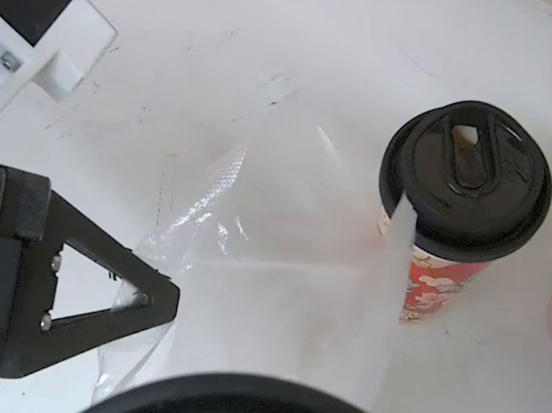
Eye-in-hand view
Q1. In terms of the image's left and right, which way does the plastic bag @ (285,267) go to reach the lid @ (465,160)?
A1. right

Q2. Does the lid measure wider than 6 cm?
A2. yes

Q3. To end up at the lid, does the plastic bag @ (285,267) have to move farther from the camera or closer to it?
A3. closer

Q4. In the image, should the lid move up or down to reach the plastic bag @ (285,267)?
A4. down

